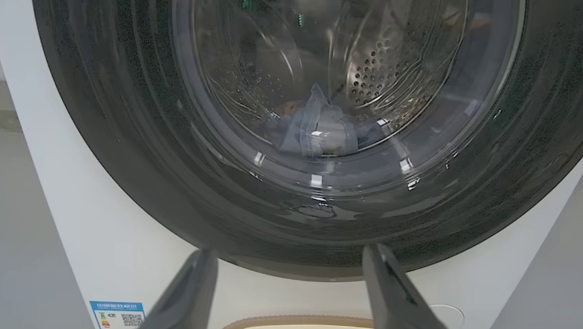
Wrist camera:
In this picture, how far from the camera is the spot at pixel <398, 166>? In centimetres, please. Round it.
40
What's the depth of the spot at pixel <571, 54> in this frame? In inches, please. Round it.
12
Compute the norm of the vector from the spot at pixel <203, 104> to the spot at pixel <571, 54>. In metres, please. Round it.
0.31
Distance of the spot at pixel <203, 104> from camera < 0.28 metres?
No.
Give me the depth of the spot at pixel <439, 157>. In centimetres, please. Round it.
37
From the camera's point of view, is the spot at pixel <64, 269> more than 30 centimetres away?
Yes.
